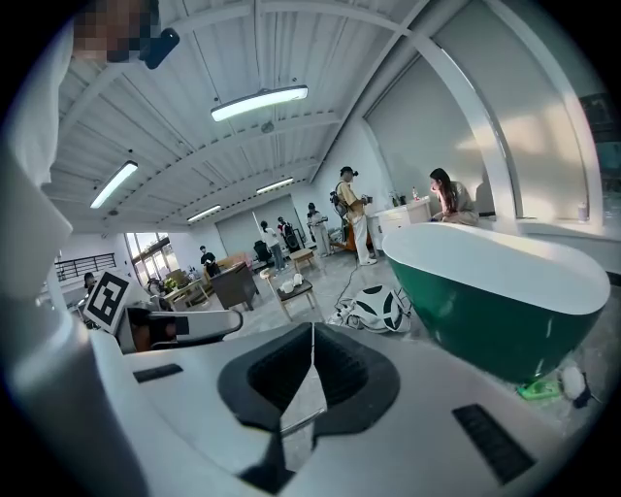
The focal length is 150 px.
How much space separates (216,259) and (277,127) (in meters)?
4.231

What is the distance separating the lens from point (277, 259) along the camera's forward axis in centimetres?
432.6

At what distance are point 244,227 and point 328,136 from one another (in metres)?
3.656

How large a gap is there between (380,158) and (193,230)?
5599 mm

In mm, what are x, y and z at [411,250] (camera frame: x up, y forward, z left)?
(-19, 878, -670)

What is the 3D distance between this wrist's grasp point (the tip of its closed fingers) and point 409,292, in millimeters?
870

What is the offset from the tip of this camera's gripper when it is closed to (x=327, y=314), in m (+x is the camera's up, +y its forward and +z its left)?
(-0.670, 1.392, -0.170)

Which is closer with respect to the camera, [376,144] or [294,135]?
[376,144]

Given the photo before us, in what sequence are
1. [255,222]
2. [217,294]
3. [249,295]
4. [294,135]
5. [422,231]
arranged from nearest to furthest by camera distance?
1. [422,231]
2. [217,294]
3. [249,295]
4. [294,135]
5. [255,222]

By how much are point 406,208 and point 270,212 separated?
407.8cm

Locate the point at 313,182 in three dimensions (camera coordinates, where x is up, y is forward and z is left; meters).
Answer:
(2.344, 4.935, -0.053)

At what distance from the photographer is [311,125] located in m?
2.247

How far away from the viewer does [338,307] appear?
1.551 metres

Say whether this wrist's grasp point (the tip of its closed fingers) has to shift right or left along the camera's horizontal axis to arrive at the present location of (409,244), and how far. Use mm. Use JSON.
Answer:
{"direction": "right", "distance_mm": 700}

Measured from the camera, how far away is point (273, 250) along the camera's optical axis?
4.295 metres

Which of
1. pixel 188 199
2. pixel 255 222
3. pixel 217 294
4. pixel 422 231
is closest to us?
pixel 422 231

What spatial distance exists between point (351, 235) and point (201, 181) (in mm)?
3649

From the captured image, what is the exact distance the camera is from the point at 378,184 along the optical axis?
2.522 metres

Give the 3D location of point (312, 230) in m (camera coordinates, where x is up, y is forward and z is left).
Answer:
(0.464, 3.851, -0.014)

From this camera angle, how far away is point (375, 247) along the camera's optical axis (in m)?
2.558

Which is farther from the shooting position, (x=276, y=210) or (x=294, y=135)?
(x=276, y=210)

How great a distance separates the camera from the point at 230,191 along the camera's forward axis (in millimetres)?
3929

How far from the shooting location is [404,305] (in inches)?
37.29

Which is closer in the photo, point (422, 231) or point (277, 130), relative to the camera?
point (422, 231)

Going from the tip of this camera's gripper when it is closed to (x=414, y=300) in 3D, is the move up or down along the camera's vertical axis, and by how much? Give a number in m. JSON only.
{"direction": "down", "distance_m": 0.248}

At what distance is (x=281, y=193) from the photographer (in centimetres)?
467.8

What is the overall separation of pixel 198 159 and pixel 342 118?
272.9cm
